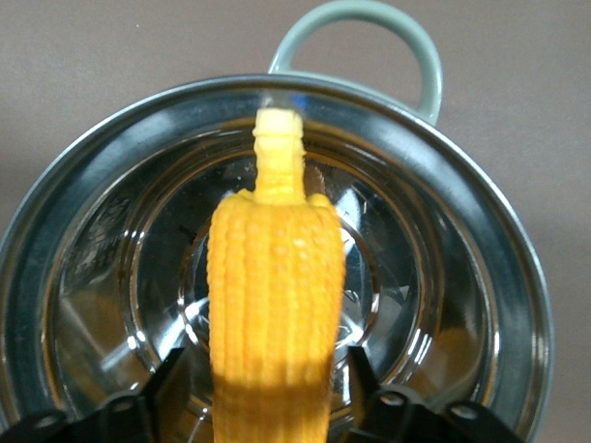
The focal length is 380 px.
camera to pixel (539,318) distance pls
15.3 cm
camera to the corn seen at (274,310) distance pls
14.6 cm
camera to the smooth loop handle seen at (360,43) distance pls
26.0 cm
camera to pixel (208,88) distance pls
14.6 cm
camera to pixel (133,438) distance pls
9.0 cm
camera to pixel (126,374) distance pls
20.9 cm
